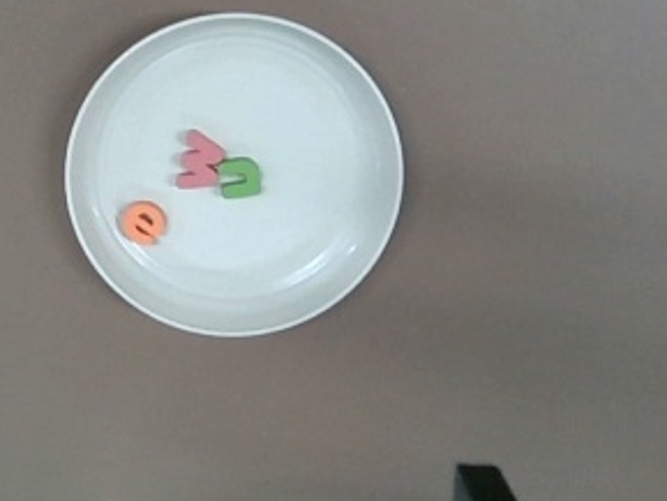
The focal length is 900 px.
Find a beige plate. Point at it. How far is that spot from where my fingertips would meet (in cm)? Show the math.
Where the fingertips would meet: at (198, 483), depth ≈ 16.4 cm
Beige plate: at (308, 95), depth ≈ 53.1 cm
Ahead = object depth − fingertip depth = 53.1 − 16.4 = 36.7 cm
Right of the fingertips ≈ 4.1 cm
Down from the fingertips ≈ -9.7 cm
Distance = √(ahead² + right² + down²) = √(36.7² + 4.1² + (-9.7)²) = 38.2 cm
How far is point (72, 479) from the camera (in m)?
0.600
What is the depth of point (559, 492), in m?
0.621
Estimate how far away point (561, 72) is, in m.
0.544
